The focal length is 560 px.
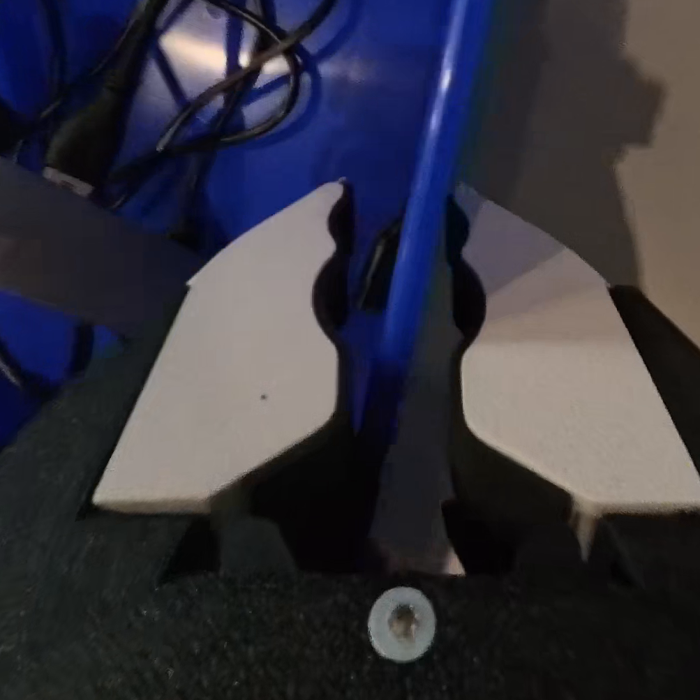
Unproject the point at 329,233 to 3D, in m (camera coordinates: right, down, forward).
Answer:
(-0.004, -0.023, 0.105)

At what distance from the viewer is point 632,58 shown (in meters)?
0.145

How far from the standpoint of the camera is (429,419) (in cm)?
20.1

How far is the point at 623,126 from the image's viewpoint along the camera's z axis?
152mm

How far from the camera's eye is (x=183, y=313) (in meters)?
0.091

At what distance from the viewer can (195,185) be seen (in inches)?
7.90

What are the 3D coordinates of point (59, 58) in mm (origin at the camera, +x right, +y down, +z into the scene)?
(-107, -109, 200)

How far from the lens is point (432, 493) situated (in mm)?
208

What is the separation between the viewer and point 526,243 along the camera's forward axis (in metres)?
0.100

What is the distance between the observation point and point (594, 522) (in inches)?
2.53

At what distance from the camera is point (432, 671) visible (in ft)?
0.169

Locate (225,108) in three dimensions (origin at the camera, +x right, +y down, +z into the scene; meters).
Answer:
(-0.043, -0.085, 0.187)
